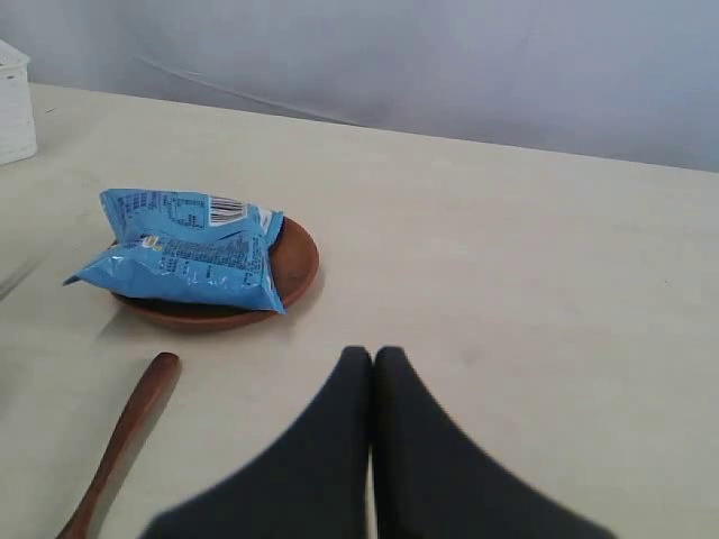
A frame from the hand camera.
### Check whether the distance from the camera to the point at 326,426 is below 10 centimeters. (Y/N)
Y

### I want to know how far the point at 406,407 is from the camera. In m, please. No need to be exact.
Roughly 0.09 meters from the viewpoint.

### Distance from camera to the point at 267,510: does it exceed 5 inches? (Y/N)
N

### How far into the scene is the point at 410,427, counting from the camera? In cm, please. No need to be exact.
Roughly 8 centimeters.

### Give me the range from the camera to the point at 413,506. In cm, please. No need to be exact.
It's about 6 centimeters away.

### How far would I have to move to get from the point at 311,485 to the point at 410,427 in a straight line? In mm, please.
Somewhere around 23 millimeters.

